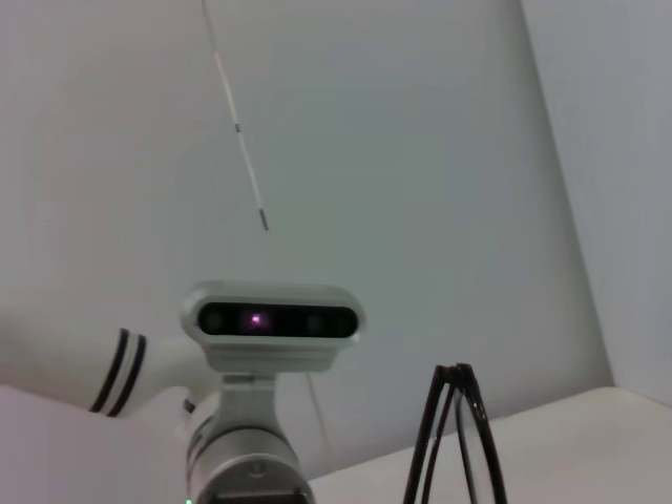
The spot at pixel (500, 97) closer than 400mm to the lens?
No.
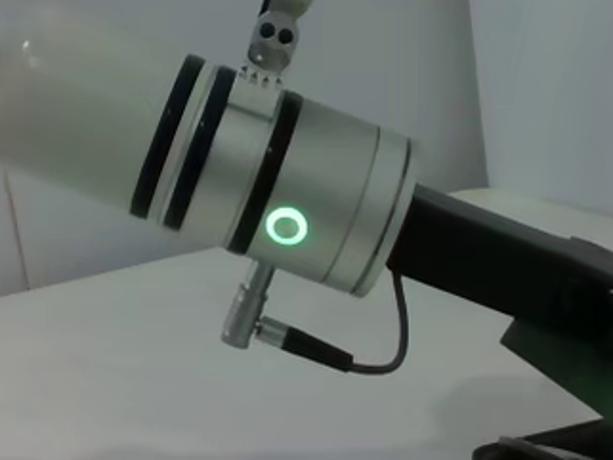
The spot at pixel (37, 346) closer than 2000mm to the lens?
Yes.
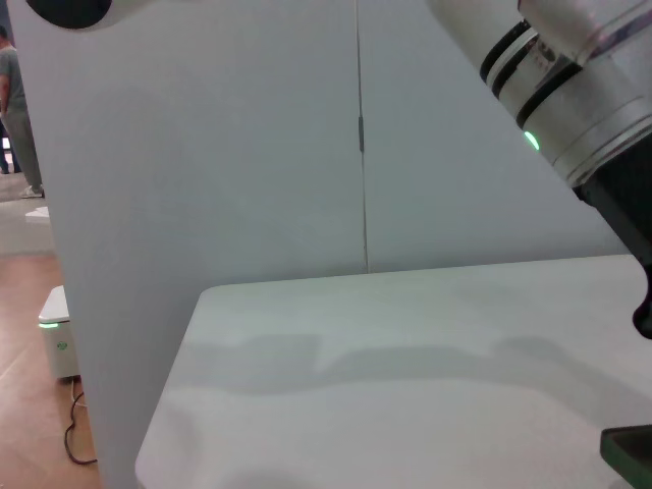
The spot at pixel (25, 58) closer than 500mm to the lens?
No.
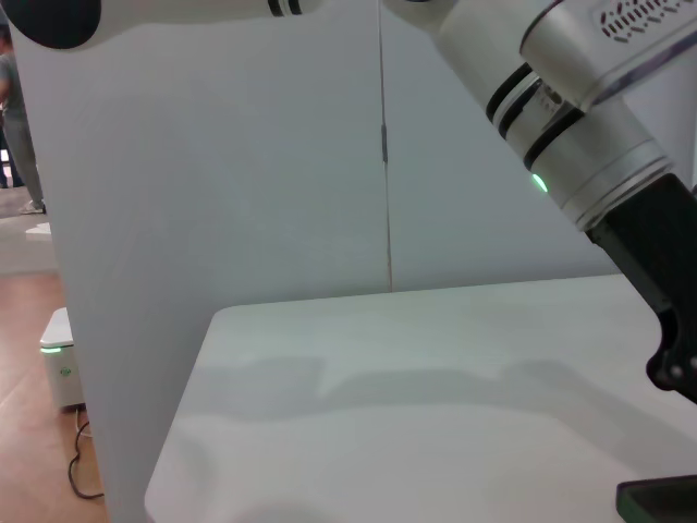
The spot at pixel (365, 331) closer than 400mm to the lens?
No.
